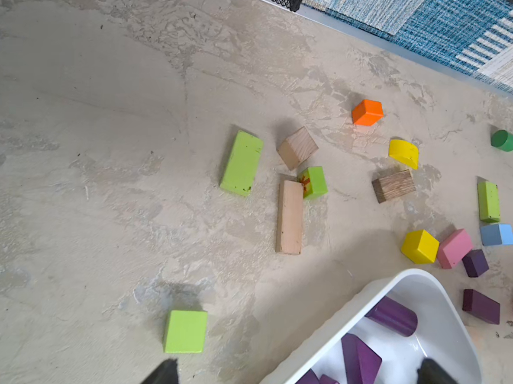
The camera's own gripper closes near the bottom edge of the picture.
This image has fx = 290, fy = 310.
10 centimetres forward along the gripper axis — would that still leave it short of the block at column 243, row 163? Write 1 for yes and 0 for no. 1
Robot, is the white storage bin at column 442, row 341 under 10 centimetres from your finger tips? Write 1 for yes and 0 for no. 0
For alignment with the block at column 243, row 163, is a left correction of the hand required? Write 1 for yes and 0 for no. 1
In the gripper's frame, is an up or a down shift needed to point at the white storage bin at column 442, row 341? down
